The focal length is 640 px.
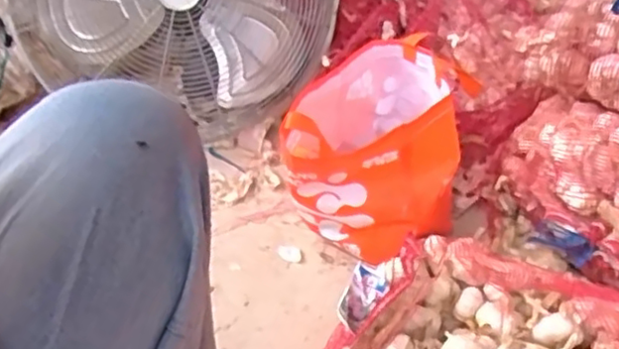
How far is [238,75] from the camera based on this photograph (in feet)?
3.756

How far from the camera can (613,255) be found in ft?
2.574

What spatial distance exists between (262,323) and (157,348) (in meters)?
0.472

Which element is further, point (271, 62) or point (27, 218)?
point (271, 62)

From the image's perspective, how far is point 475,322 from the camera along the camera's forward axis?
741 millimetres

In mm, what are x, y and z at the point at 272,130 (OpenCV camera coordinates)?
(-70, -83, 1200)

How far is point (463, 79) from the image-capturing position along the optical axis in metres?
0.898

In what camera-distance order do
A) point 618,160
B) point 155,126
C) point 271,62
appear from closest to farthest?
point 155,126, point 618,160, point 271,62

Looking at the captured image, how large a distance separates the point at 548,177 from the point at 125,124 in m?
0.621

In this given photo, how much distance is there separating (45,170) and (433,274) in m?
0.537

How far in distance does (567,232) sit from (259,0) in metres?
0.624

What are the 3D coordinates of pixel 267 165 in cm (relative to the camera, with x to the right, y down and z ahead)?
(-7.4, -1.6, 111.4)

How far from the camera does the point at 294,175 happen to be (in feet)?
2.699

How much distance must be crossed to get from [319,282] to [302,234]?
9.9cm

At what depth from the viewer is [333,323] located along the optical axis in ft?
2.750

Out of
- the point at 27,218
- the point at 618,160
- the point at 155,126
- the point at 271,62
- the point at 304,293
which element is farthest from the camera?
the point at 271,62

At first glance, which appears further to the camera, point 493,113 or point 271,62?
point 271,62

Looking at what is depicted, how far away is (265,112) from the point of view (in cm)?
117.0

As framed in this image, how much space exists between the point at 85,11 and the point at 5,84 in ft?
0.961

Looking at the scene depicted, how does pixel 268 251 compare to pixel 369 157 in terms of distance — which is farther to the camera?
pixel 268 251

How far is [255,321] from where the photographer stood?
85.5cm

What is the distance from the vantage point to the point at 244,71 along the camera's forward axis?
1.137m

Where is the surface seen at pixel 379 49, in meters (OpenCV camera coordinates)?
(0.100, -0.180, 0.915)
